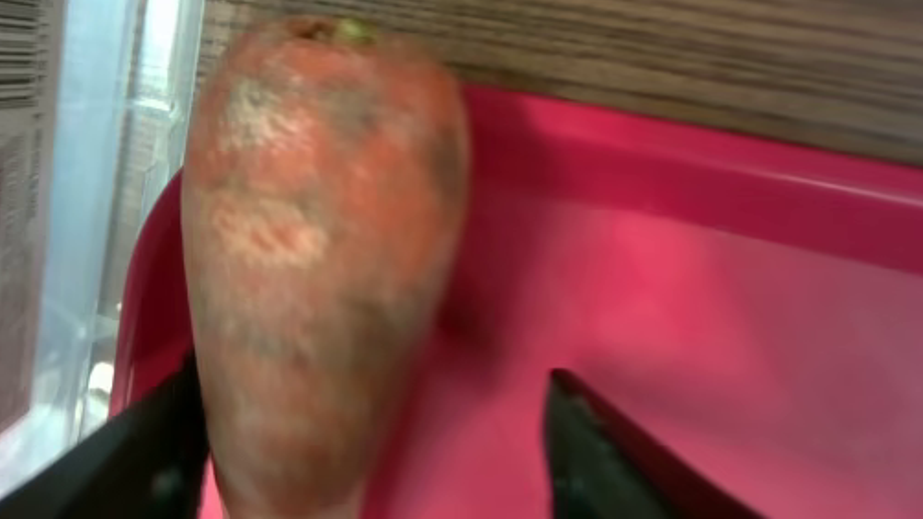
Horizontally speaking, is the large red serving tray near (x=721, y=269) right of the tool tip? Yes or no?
Yes.
